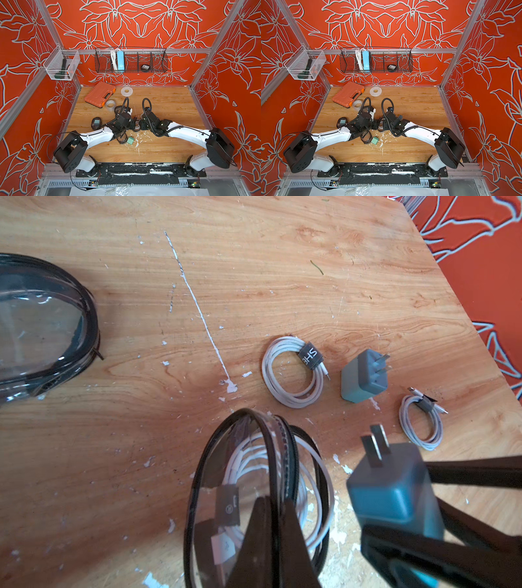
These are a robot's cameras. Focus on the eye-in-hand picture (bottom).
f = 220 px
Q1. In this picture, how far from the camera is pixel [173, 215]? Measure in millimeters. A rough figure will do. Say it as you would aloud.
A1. Two hundred fifty-two millimetres.

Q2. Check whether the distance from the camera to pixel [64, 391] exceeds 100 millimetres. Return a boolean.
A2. True

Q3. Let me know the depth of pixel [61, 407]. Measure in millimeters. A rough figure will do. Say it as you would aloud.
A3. One hundred sixty-one millimetres.

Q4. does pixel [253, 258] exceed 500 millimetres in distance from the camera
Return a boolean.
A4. False

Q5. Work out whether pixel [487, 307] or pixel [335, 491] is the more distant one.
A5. Pixel [487, 307].

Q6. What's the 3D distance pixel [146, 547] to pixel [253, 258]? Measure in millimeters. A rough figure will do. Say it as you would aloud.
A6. Two hundred eighty-four millimetres.

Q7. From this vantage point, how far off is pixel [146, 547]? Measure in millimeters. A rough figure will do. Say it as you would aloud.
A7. One hundred fifty millimetres.

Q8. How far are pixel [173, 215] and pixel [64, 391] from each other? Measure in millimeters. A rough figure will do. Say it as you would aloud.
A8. Two hundred ten millimetres.

